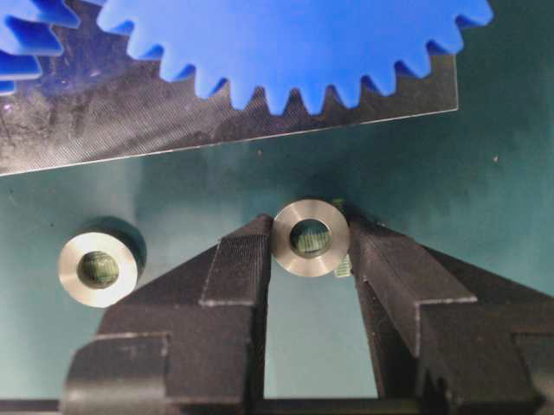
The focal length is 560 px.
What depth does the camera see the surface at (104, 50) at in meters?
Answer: About 0.135 m.
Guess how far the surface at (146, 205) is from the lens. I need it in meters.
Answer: About 0.170 m.
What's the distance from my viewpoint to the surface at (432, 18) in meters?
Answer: About 0.094 m.
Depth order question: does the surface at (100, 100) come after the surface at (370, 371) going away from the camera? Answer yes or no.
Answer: No.
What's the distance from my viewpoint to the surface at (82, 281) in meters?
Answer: About 0.172 m.
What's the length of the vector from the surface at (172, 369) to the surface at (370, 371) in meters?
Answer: About 0.123 m.
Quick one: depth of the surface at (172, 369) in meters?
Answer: About 0.075 m.
